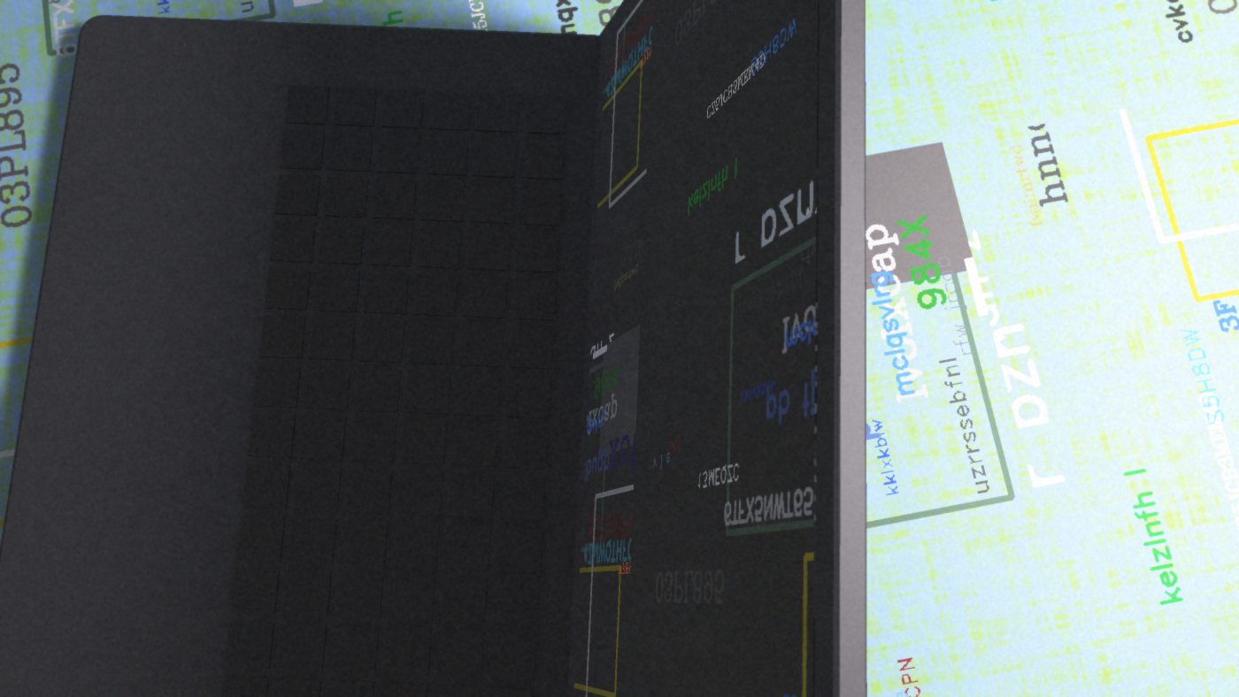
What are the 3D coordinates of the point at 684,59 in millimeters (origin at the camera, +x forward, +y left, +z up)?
(376, -21, 92)

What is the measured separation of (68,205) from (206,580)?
15.8cm

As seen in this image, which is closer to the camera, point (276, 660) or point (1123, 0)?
point (276, 660)

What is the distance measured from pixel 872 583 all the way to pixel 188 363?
271mm

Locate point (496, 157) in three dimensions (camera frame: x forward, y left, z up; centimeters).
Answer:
(46.6, 4.9, 7.5)

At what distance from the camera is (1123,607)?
44.1 centimetres

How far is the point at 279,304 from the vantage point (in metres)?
0.453

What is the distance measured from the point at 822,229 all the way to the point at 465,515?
21.2cm

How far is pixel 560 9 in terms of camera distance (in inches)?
19.44

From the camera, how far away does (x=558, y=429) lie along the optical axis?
443 millimetres

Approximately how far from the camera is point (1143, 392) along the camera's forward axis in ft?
1.506

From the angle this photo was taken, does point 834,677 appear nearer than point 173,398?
Yes

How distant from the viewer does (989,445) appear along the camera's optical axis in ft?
1.491

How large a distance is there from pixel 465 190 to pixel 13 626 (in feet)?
0.754

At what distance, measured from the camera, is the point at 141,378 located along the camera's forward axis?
0.447 metres

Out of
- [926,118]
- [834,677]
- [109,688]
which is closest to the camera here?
[834,677]

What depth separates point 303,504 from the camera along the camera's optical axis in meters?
0.436
